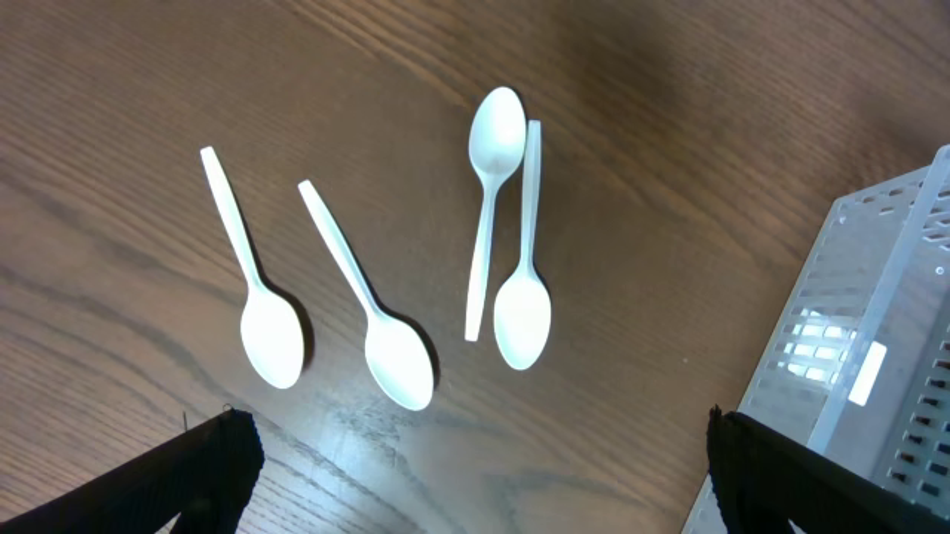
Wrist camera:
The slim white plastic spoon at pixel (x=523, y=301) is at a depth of 0.316 m.
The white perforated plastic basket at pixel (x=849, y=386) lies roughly 0.244 m from the fingertips.
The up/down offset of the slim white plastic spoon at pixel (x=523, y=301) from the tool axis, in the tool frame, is 0.087 m down.
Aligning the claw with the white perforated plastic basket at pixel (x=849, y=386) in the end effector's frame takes 0.191 m right and 0.090 m down.
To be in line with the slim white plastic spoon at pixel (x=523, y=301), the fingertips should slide 0.030 m right.
